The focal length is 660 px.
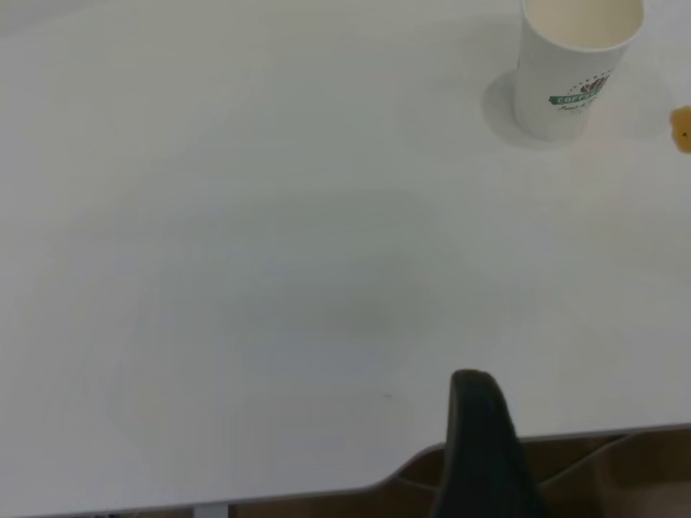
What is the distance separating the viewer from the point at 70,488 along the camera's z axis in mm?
460

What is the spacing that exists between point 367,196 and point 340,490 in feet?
0.771

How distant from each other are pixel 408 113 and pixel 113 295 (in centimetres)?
29.2

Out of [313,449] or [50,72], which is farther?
[50,72]

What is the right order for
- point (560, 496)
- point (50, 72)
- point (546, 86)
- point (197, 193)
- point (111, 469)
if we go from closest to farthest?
point (111, 469)
point (546, 86)
point (197, 193)
point (50, 72)
point (560, 496)

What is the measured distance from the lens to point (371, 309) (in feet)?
1.670

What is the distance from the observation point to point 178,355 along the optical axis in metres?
0.498

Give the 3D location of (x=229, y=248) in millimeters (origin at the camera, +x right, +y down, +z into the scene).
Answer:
(-100, -15, 535)

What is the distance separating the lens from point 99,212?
1.815 ft

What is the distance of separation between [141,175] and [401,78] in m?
0.246

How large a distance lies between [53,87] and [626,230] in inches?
20.33

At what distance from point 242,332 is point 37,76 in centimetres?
32.9

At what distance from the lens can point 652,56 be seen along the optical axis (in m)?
0.605

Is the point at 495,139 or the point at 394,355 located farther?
the point at 495,139

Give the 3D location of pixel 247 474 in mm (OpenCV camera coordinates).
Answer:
(-73, 144, 460)

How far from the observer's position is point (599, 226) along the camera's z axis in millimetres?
534

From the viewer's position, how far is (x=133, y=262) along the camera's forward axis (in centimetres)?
53.2

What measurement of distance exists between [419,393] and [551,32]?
48.4 centimetres

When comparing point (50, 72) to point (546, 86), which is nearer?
point (546, 86)

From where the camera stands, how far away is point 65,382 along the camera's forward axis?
49.2 cm

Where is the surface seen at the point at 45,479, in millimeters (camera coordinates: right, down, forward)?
(-213, 148, 463)

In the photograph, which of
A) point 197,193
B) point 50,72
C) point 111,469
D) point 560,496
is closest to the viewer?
point 111,469

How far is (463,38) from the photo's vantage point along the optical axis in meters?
0.622
